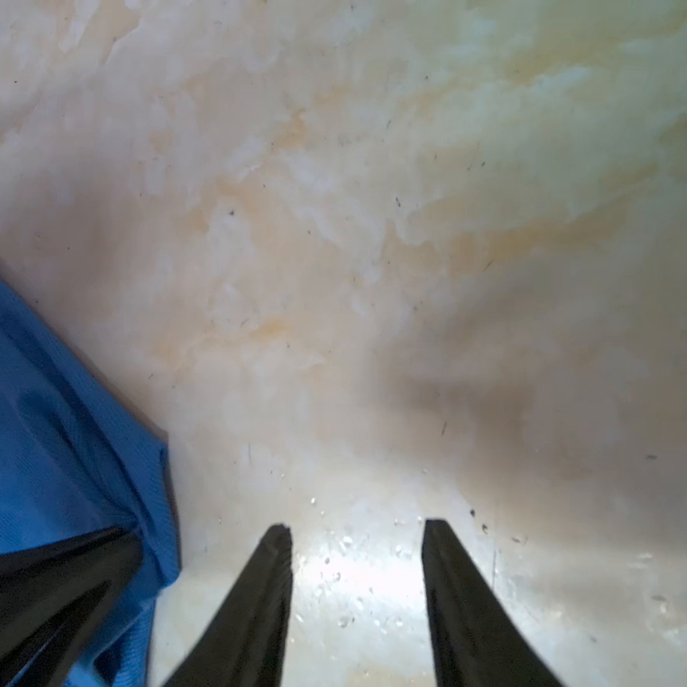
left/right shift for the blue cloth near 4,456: 194 mm to the left.
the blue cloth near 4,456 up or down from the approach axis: Down.
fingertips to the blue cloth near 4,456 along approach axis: 104 mm.
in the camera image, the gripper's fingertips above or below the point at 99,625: Above.
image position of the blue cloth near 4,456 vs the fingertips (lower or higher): Higher.
